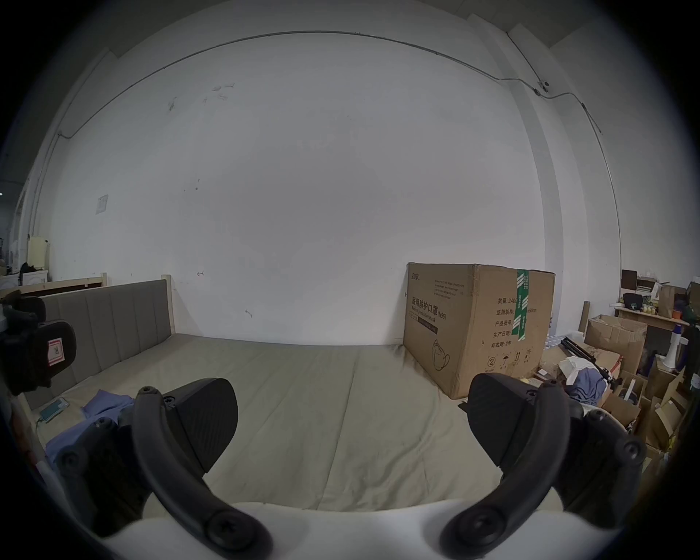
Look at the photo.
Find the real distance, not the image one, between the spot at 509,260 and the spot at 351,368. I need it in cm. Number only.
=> 139.5
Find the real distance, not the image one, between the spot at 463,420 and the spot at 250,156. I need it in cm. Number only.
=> 162.7
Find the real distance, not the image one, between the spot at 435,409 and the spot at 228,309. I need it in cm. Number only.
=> 116.2
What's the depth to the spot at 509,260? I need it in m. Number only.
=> 1.281
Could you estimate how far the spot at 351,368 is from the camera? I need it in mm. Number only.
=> 878
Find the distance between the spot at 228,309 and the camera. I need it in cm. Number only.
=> 108.6
